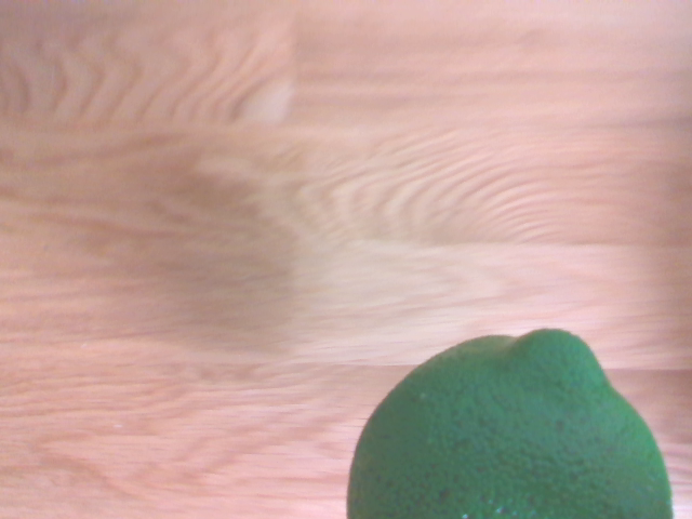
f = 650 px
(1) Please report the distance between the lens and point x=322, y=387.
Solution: ~0.289 m.
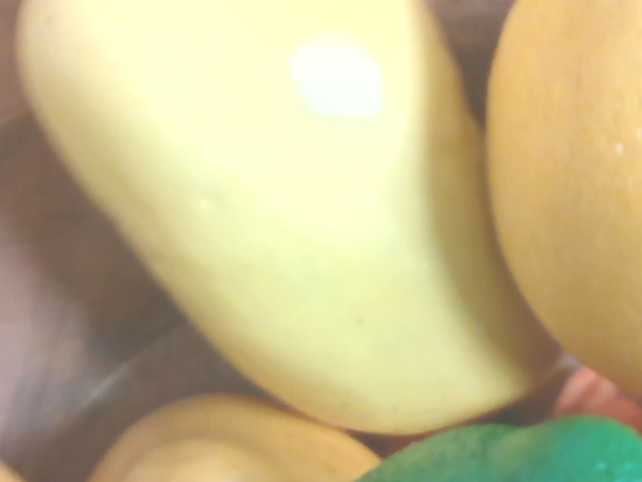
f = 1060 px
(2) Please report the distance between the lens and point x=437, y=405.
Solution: ~0.178 m.
